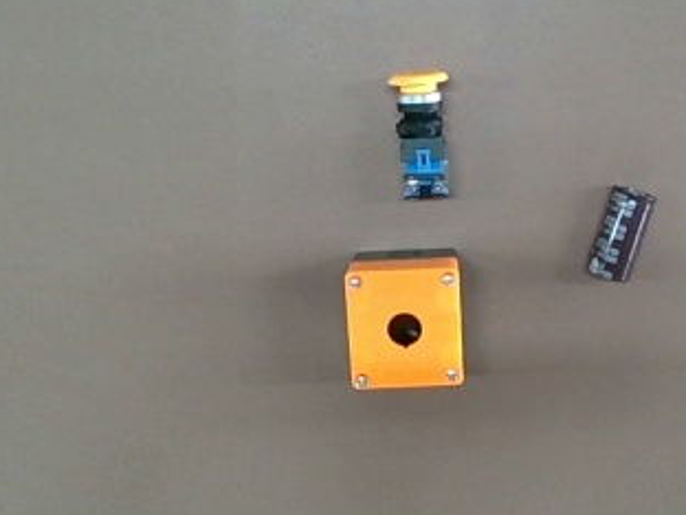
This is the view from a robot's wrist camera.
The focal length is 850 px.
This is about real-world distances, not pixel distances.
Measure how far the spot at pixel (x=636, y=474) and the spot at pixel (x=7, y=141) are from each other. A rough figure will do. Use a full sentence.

A string stretched from the spot at pixel (x=636, y=474) to the spot at pixel (x=7, y=141) would measure 50 cm.

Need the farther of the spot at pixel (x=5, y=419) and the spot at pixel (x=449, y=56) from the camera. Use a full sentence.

Comparing the spot at pixel (x=5, y=419) with the spot at pixel (x=449, y=56), the object at greater depth is the spot at pixel (x=5, y=419).

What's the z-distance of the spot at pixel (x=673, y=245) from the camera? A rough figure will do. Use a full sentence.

In camera coordinates, the spot at pixel (x=673, y=245) has a depth of 57 cm.

